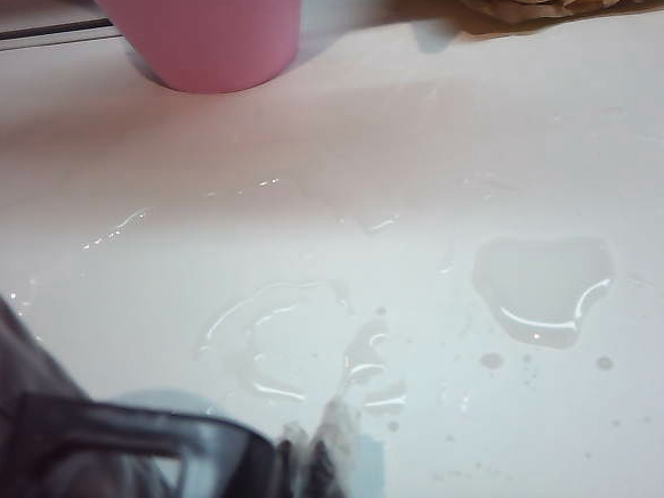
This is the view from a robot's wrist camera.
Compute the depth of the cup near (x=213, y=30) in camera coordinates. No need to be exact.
It's 10 inches away.
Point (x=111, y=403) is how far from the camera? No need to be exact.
Approximately 6 inches.
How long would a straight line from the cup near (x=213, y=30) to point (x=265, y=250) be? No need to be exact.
Roughly 5 inches.
